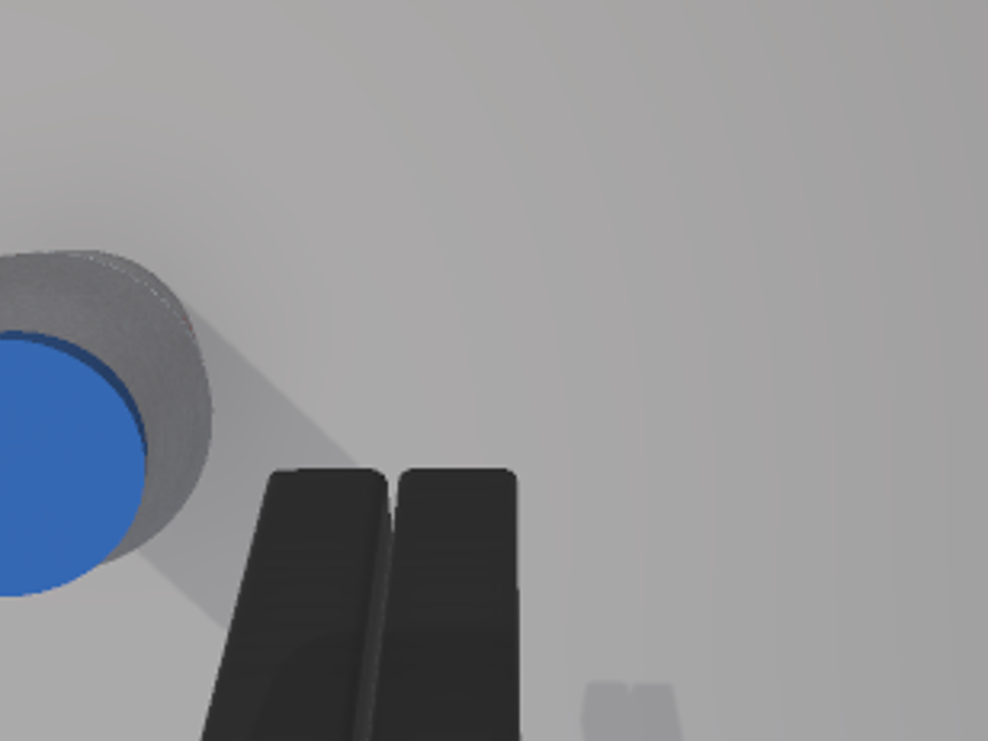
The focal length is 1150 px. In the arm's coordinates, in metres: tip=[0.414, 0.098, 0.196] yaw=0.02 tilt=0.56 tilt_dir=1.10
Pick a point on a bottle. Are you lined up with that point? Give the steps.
Bottle: at (33, 421)
Spot straight below the gripper: (252, 351)
Error right in the image ≈ -0.033 m
Error up in the image ≈ 0.006 m (measured in the arm's xy plane; from this camera angle, the point appears below the landing spot)
Image right, in the arm's axes = (cos(yaw), sin(yaw)) = (cos(0.02), sin(0.02)) = (1.000, 0.020)
Image up, in the arm's axes = (-sin(yaw), cos(yaw)) = (-0.020, 1.000)
Move = error right × image right + error up × image up = -0.033 × (1.000, 0.020) + 0.006 × (-0.020, 1.000) = (-0.033, 0.005) m
Goal = tip + move = (0.414, 0.098) + (-0.033, 0.005) = (0.381, 0.103) m
Distance to move = √((-0.033)² + 0.005²) = 0.033 m
Lined up (within 0.02 m)? 0.033 ≥ 0.02, so no
